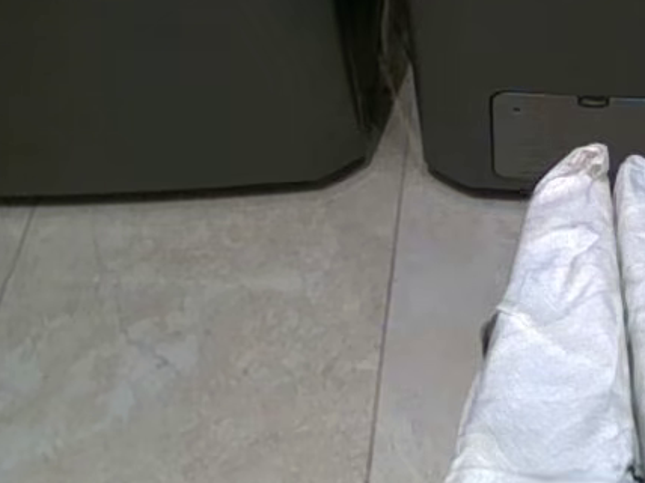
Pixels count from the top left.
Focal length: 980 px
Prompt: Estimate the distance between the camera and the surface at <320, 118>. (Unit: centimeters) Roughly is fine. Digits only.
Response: 85

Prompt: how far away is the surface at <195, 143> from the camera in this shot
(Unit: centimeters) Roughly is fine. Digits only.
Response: 87

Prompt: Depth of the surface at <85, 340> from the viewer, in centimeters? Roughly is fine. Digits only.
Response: 88

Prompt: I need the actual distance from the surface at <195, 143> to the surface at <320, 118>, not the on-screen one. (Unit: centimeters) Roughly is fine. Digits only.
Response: 11

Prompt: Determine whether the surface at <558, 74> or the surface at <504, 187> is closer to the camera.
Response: surface at <558, 74>

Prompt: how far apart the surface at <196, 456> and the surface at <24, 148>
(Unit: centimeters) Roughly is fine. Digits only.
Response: 30

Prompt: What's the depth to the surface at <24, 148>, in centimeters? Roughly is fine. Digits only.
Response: 89

